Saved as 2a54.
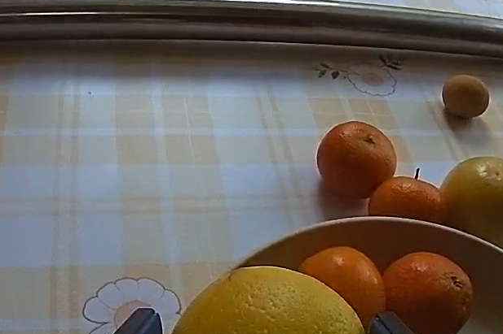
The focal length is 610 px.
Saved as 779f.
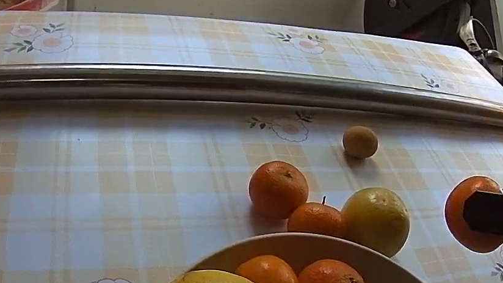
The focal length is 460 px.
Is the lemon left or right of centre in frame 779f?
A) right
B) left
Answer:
A
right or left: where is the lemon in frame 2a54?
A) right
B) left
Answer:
A
